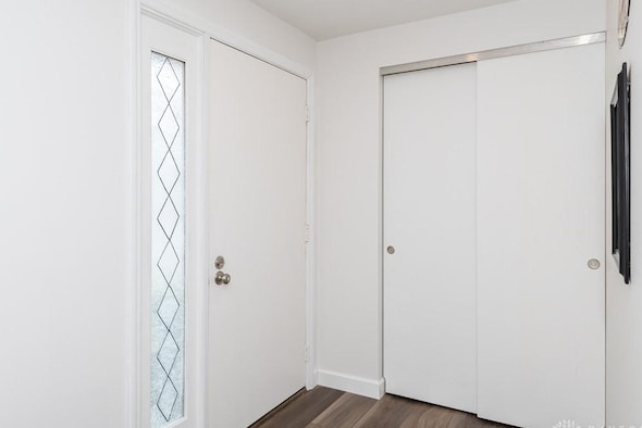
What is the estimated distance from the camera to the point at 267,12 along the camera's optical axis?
8.50 feet

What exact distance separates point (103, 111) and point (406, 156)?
180 centimetres

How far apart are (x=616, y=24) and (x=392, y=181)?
58.1 inches

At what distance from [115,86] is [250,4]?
3.42 feet

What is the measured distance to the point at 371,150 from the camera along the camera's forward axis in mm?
2911

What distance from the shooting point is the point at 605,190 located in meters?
2.26

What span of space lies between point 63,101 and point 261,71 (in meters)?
1.20

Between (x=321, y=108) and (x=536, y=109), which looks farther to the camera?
(x=321, y=108)

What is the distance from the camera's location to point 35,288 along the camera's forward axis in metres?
1.51

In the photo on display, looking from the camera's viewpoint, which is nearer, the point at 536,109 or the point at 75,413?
the point at 75,413

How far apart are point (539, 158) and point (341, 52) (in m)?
1.44

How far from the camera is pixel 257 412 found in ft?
8.45

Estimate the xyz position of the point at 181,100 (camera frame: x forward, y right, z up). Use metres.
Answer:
(2.08, -0.65, 0.53)

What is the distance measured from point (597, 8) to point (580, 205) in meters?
1.01

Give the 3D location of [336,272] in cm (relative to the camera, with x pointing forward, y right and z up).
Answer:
(306, 11, -40)

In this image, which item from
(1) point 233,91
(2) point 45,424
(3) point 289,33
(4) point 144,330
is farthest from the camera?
(3) point 289,33

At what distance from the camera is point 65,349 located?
161cm

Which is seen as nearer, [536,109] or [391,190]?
[536,109]

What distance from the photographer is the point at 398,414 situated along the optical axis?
2696mm

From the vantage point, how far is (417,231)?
9.31ft

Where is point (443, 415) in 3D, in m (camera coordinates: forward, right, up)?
(2.68, 0.74, -1.21)

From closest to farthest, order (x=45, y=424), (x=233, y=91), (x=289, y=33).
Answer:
1. (x=45, y=424)
2. (x=233, y=91)
3. (x=289, y=33)

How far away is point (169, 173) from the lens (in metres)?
2.02
